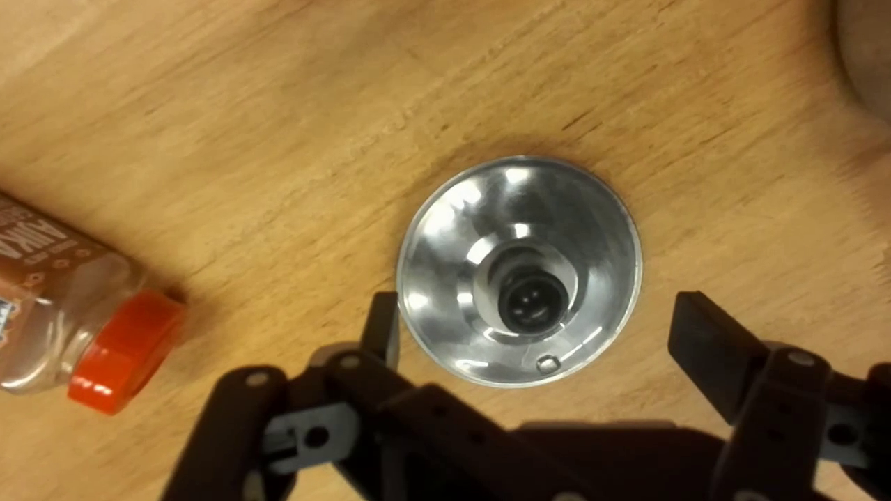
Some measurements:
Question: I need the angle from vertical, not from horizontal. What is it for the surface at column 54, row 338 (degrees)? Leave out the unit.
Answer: 78

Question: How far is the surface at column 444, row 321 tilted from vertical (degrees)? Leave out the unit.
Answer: 82

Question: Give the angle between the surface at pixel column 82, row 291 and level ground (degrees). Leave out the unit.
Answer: 81

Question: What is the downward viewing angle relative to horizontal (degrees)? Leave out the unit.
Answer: 72

